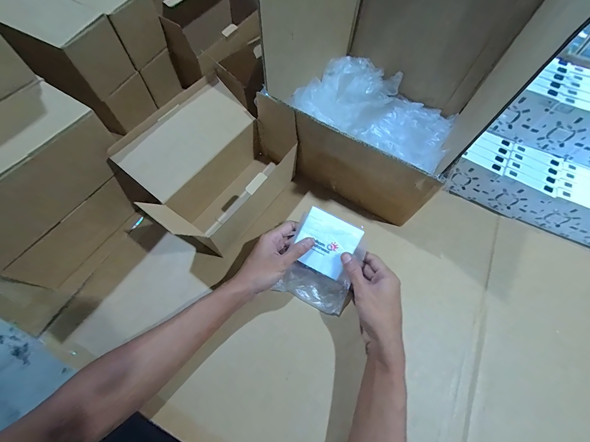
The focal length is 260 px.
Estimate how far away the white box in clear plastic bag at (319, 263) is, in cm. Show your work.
Edge pixels: (343, 220), (305, 302)
Real span ≈ 13.9 cm
Span in pixels = √((343 − 305)² + (302 − 220)²) = 90 px
Distance = focal length × real span ÷ span in pixels = 260 × 13.9 ÷ 90 = 40.2 cm
